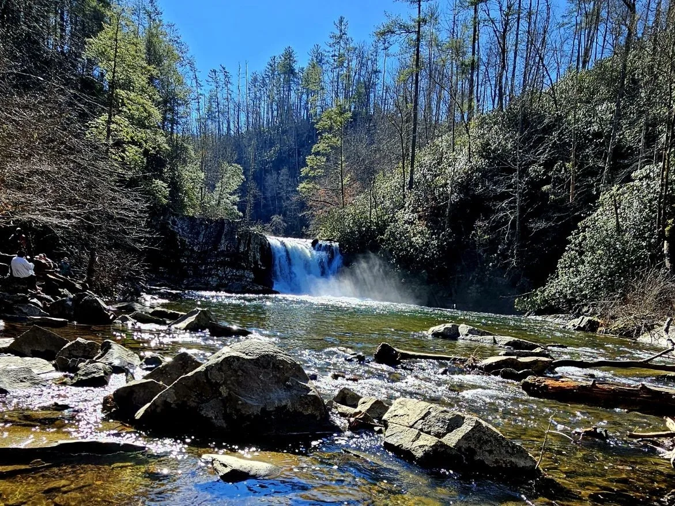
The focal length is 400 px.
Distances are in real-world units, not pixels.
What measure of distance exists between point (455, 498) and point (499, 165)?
70.9ft

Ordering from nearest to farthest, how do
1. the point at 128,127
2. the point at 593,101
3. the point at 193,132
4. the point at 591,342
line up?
the point at 591,342, the point at 128,127, the point at 593,101, the point at 193,132

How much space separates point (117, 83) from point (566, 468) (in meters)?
21.0

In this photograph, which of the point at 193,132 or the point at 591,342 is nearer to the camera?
the point at 591,342

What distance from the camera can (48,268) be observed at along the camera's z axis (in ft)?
36.6

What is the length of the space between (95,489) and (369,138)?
49.6 metres

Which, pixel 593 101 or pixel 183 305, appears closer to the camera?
pixel 183 305

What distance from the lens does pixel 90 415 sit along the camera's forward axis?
371 cm

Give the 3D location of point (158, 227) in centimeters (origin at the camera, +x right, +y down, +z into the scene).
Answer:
(-966, -138, 2177)

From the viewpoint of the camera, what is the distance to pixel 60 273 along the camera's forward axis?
12.5 metres

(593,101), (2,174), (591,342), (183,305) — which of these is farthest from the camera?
(593,101)

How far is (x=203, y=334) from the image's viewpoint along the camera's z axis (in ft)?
28.1

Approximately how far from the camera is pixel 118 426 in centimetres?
356

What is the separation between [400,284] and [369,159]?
1730 centimetres

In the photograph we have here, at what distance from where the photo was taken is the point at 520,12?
81.1ft

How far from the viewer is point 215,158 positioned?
2191 inches

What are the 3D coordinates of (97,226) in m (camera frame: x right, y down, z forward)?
(-7.16, -0.78, 12.06)

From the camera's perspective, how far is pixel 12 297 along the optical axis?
347 inches

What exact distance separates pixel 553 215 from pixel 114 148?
18.9 metres

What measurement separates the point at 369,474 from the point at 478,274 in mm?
18700

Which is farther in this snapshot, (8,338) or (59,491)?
(8,338)

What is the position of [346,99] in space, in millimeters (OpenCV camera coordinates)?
(1056, -18765, 49344)

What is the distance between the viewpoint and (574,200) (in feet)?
58.3
